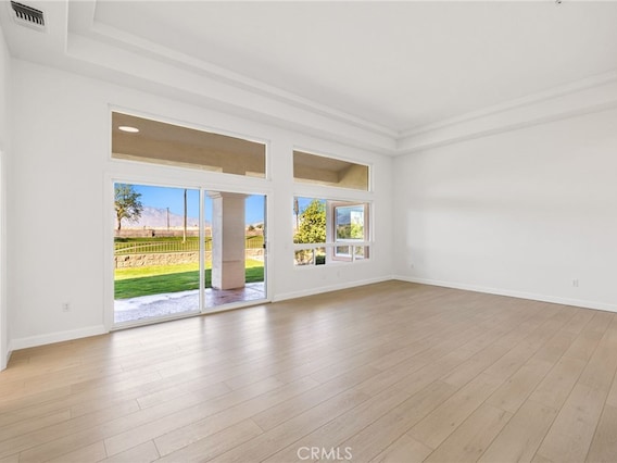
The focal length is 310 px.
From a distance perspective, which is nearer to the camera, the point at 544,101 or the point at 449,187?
the point at 544,101

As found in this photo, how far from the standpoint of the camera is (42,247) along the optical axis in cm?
364

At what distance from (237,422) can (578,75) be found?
20.2 feet

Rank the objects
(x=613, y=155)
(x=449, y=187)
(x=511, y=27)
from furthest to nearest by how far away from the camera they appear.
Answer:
(x=449, y=187) > (x=613, y=155) > (x=511, y=27)

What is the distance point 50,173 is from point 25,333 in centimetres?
181

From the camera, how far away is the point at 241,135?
5.25 meters

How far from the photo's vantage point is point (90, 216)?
12.9 ft

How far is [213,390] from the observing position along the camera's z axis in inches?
99.7

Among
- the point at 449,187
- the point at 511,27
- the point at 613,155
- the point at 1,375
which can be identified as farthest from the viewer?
the point at 449,187

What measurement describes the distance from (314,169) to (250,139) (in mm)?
1567

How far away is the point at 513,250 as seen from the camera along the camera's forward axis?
18.9ft

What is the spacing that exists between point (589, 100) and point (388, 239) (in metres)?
4.52

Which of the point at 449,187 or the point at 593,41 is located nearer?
the point at 593,41

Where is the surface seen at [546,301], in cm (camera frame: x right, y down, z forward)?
(421, 124, 528)

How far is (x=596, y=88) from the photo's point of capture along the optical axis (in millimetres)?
4534

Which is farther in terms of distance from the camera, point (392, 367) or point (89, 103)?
point (89, 103)

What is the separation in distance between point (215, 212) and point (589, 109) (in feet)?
20.3

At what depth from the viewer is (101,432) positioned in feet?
6.69

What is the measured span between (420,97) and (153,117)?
4.25 m

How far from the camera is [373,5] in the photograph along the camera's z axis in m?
3.09

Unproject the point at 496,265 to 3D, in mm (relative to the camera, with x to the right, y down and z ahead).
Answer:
(3739, 678, 5972)

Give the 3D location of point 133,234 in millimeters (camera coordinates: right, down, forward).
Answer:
(-2404, 38, 4329)

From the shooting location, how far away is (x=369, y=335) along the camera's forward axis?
3.78 meters
